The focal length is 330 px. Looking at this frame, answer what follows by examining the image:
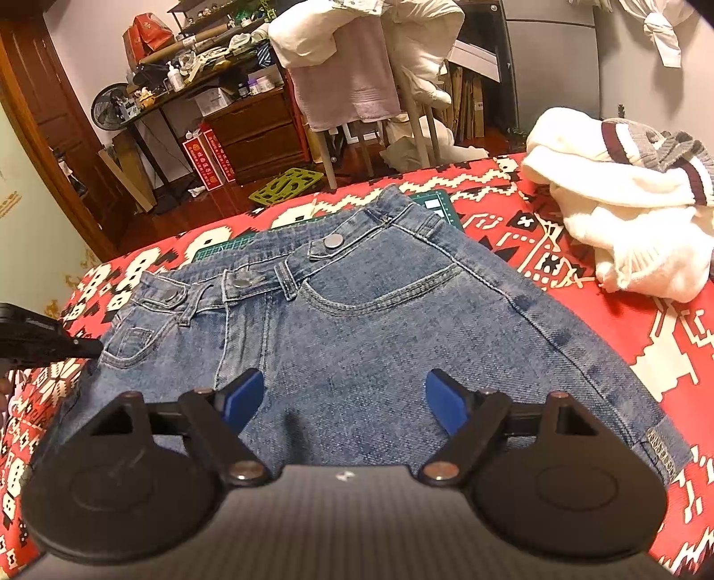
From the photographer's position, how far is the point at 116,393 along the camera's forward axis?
241 mm

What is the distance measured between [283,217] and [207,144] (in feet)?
5.86

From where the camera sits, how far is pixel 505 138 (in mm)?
1383

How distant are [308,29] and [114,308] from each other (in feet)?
2.45

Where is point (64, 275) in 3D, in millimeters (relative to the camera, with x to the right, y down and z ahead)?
(-1407, -87, 1221)

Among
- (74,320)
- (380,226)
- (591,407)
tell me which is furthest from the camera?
(74,320)

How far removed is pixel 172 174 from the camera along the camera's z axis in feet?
7.22

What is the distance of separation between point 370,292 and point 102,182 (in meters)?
2.67

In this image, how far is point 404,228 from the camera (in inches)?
10.88

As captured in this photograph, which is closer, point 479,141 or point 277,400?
point 277,400

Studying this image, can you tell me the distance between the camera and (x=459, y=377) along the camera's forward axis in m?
0.17

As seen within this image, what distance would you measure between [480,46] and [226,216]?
1.56 meters

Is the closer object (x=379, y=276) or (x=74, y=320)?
(x=379, y=276)

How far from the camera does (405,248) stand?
0.851ft

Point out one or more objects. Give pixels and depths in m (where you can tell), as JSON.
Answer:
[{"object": "green cutting mat", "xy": [435, 208], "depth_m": 0.303}, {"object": "spread", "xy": [647, 335]}, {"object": "white sweater", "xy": [625, 223], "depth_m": 0.164}, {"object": "wooden dresser", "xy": [255, 134], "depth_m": 1.649}]

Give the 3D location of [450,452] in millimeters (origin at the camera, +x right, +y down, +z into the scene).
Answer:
(22, 34, 61)

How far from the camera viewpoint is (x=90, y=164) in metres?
1.82

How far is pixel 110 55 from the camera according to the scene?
4.697 ft
